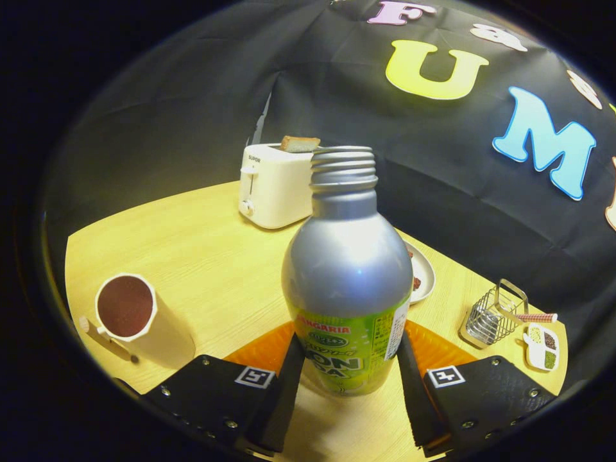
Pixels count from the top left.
How far back from the lens is the surface at x=428, y=179, in centimeters? Answer in a sentence.
Answer: It's 50.1 cm away.
How far back from the lens is the surface at x=357, y=211, in centimeters? Answer in a sentence.
Answer: It's 8.0 cm away.
How far back from the lens is the surface at x=471, y=173, in centimeters? Answer in a sentence.
Answer: It's 40.9 cm away.
How far back from the lens is the surface at x=210, y=193, in centimeters? Answer in a sentence.
Answer: It's 60.3 cm away.
How far back from the lens is the surface at x=251, y=250, in centimeters? Answer in a sentence.
Answer: It's 38.7 cm away.
How far back from the lens is the surface at x=201, y=139, in centimeters? Answer in a sentence.
Answer: It's 78.1 cm away.
How far does the camera sit from the surface at x=205, y=261, in centimeters? Answer in a sentence.
Answer: That's 34.8 cm.
If you measured straight from the surface at x=357, y=211 to the surface at x=201, y=139 with a ruler, what would you get, in centimeters? Tell me briefly.
Answer: Roughly 99.2 cm.
